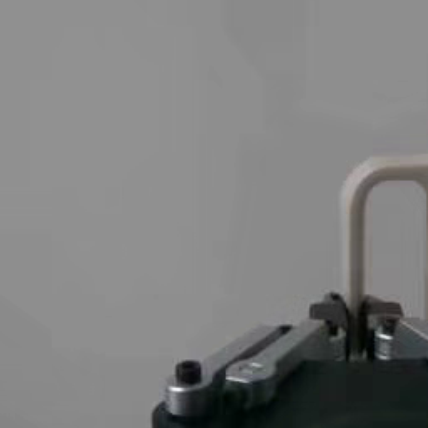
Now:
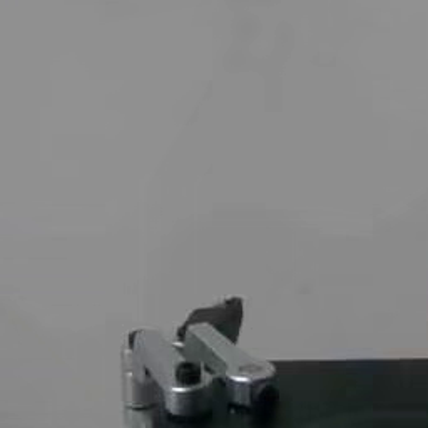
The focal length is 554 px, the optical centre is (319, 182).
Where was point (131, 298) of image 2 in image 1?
[194, 222]
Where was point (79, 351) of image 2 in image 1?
[154, 280]
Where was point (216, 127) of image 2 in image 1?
[249, 34]
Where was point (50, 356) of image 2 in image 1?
[128, 288]
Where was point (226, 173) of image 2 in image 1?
[267, 80]
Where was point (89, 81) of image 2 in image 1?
[112, 7]
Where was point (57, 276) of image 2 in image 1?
[120, 210]
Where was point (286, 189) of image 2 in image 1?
[333, 88]
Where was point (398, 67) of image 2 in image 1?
out of view
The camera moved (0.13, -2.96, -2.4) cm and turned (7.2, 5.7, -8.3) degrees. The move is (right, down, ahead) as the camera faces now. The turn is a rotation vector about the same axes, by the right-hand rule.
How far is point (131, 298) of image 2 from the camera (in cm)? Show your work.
In image 1: (194, 222)
Lens distortion: small
Without the rotation = (194, 222) rotated by (-7.2, -5.7, 8.3) degrees = (122, 271)
Parallax in y = 271 - 298 = -27 px
Pixels from centre = 271 - 182 = 89 px
Depth = (focal length * move down - pixels from centre * move ahead) / parallax = (554 * (-2.96) - 89 * (-2.4)) / (-27) = (-1639.84 - (-213.6)) / (-27) = -1426.24 / (-27) = 52.8 cm
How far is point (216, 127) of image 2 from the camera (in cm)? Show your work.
In image 1: (249, 34)
Lens distortion: small
Without the rotation = (249, 34) rotated by (-7.2, -5.7, 8.3) degrees = (212, 92)
Parallax in y = 92 - 127 = -35 px
Pixels from centre = 92 - 182 = -90 px
Depth = (focal length * move down - pixels from centre * move ahead) / parallax = (554 * (-2.96) - (-90) * (-2.4)) / (-35) = (-1639.84 - 216) / (-35) = -1855.84 / (-35) = 53.0 cm
